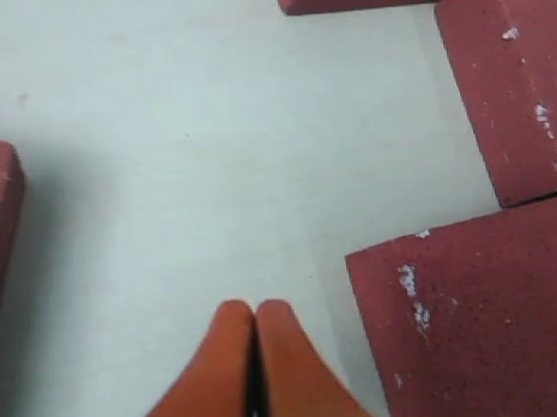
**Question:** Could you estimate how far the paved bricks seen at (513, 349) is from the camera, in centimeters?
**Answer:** That's 25.0 cm.

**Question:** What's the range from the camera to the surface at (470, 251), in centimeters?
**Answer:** The camera is 25.4 cm from the surface at (470, 251).

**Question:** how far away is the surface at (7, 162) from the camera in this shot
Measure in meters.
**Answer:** Roughly 0.204 m from the viewpoint.

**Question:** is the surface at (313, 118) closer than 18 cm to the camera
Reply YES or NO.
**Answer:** NO

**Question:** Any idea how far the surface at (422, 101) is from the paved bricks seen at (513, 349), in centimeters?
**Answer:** The distance is about 13.9 cm.

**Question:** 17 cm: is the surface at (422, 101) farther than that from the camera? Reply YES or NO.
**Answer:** YES

